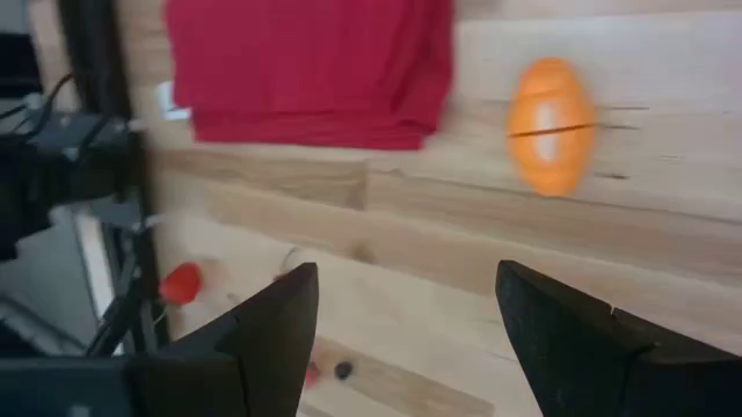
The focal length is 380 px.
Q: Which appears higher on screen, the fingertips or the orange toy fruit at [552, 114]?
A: the orange toy fruit at [552, 114]
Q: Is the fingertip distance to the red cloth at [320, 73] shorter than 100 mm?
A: nope
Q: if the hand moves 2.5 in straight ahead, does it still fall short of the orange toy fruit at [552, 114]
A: yep
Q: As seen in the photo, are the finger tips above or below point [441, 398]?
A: above
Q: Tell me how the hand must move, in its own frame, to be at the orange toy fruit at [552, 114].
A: right 8.0 cm, up 3.5 cm, forward 9.8 cm
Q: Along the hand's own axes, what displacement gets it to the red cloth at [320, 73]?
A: left 4.8 cm, up 5.3 cm, forward 19.2 cm
